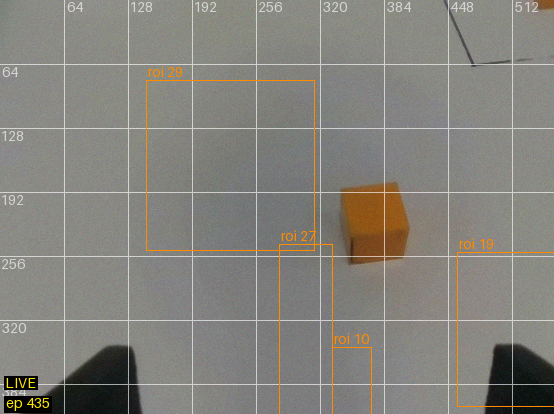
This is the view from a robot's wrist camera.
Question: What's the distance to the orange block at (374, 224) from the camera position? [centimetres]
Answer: about 32.7 cm

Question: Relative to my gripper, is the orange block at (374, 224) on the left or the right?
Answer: right

